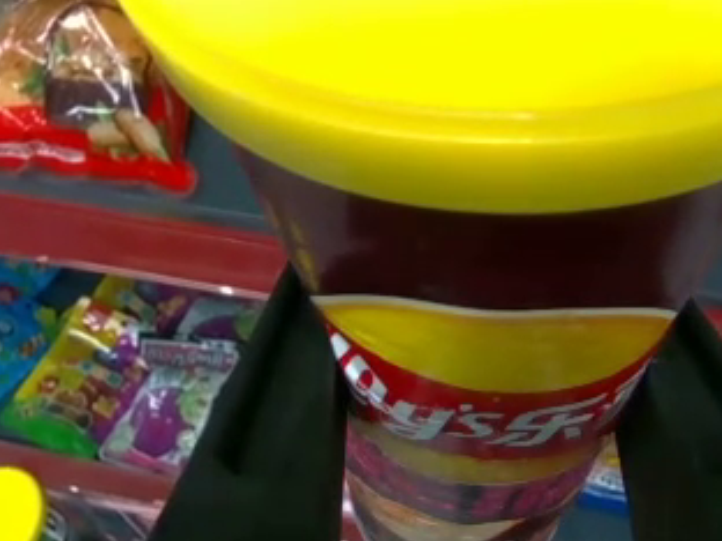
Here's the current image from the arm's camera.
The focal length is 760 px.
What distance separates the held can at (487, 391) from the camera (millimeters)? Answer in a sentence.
The held can at (487, 391) lies at roughly 75 mm from the camera.

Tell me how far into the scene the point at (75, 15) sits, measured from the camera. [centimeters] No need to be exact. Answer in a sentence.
The point at (75, 15) has a depth from the camera of 43 cm.

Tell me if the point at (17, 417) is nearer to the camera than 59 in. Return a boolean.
True

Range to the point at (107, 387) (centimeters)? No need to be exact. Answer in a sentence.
The estimated depth of the point at (107, 387) from the camera is 81 cm.

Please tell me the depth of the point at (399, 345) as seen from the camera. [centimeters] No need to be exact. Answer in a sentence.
The point at (399, 345) is at a depth of 7 cm.

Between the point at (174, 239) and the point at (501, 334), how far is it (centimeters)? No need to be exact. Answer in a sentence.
The vector from the point at (501, 334) to the point at (174, 239) has a length of 38 cm.

